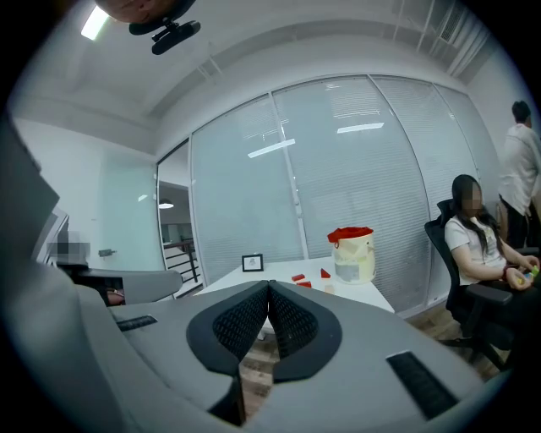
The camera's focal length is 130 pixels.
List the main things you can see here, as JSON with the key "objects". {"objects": ["gripper jaws", "white table", "light-coloured bin with red at the top", "small black-framed item", "small red objects", "office chair", "seated person", "standing person", "glass partition with blinds", "ceiling light"]}
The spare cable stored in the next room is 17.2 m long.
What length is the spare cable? The spare cable is 17.2 m long.
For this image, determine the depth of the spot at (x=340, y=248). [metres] 0.419
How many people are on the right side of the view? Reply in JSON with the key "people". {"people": 2}
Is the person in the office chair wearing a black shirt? No, the seated person's shirt is white or a light colour.
